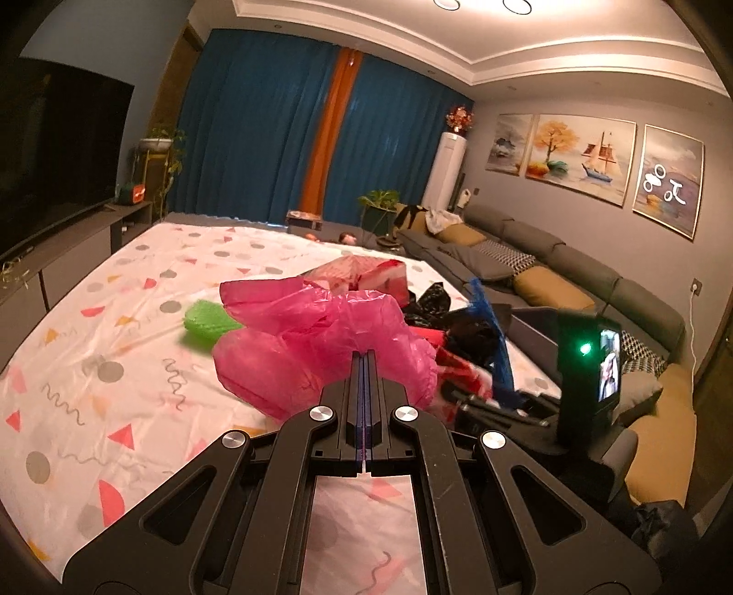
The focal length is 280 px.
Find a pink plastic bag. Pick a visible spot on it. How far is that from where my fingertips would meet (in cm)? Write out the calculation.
Where the fingertips would meet: pixel (362, 364), depth ~ 13.1 cm
Pink plastic bag: pixel (347, 273), depth ~ 30.0 cm
Ahead = object depth - fingertip depth = 30.0 - 13.1 = 16.9 cm
Right of the fingertips ~ -1.7 cm
Down from the fingertips ~ -5.4 cm
Total distance = sqrt(ahead**2 + right**2 + down**2) = sqrt(16.9**2 + (-1.7)**2 + (-5.4)**2) = 17.8 cm
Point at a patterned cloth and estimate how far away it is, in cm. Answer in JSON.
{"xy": [517, 261], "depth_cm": 199.0}
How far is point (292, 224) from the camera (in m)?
1.849
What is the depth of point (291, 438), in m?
0.068
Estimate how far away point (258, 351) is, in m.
0.132
